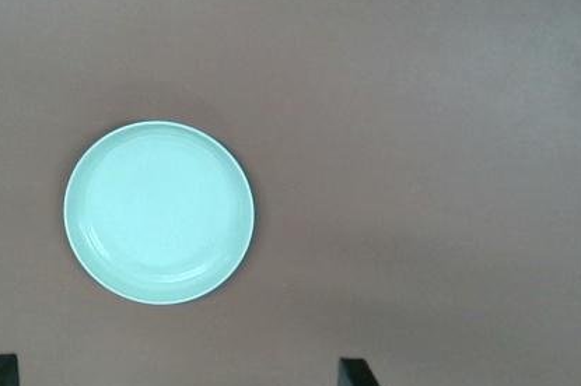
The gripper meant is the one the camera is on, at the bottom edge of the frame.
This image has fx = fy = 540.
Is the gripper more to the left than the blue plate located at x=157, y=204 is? Nope
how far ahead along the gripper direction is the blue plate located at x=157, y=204 420 mm
